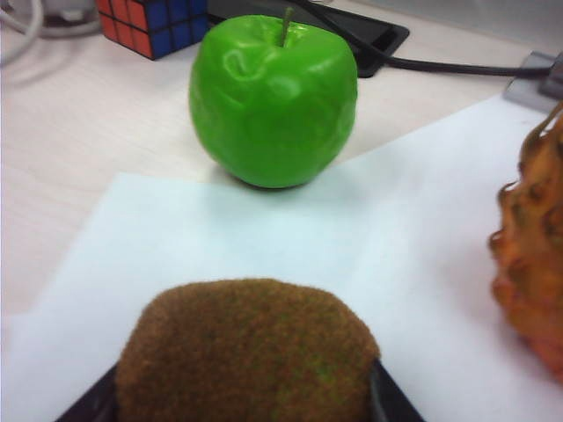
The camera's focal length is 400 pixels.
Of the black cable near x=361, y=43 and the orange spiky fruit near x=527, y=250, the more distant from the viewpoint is the black cable.
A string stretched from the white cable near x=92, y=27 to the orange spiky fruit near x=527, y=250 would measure 0.33 m.
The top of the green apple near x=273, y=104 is 0.07 m above the table.
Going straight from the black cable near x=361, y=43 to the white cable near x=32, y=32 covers 0.23 m.
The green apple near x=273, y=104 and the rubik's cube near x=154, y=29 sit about 0.17 m from each other.
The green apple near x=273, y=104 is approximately 0.07 m in width.
